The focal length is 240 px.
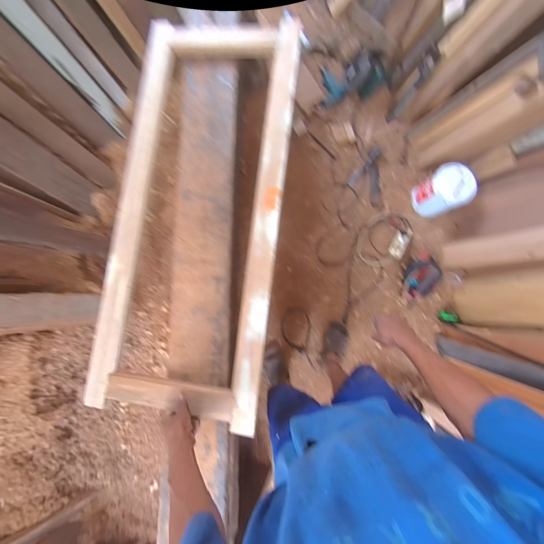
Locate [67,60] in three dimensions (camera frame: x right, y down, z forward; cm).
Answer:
(-77.4, -80.1, 92.7)

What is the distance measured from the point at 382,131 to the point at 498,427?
1376mm

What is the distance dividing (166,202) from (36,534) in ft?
4.248

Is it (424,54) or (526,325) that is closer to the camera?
(526,325)

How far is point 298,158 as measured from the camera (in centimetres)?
132.9

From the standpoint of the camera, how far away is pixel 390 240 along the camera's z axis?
1228 mm

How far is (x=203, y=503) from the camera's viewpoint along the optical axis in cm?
43.8

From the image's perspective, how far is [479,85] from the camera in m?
0.956

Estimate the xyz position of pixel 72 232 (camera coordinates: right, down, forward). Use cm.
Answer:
(-78.7, -15.7, 96.5)

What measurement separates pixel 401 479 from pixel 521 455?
11.4 centimetres

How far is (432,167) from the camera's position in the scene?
1.199 m

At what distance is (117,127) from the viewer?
1.103 meters

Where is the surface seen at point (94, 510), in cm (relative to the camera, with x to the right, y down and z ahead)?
(-70.3, 94.4, 96.7)

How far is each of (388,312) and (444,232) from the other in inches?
18.83

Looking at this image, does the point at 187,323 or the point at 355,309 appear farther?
the point at 355,309

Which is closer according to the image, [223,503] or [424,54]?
[223,503]

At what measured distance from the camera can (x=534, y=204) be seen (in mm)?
1019

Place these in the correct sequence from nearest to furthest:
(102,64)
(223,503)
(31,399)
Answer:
(223,503) → (31,399) → (102,64)

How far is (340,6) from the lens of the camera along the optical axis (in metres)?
1.313

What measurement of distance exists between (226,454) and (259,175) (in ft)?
2.475

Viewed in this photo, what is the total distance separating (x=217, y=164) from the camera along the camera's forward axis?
740 millimetres

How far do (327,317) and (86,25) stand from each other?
1653mm

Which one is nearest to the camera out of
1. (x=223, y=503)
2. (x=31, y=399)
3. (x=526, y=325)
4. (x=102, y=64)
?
(x=223, y=503)
